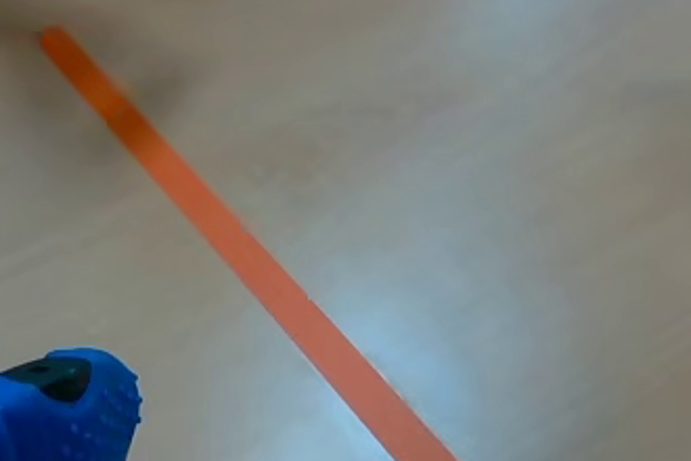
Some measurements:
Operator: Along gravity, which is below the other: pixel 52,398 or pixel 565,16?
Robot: pixel 565,16
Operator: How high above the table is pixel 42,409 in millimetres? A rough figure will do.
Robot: 204 mm
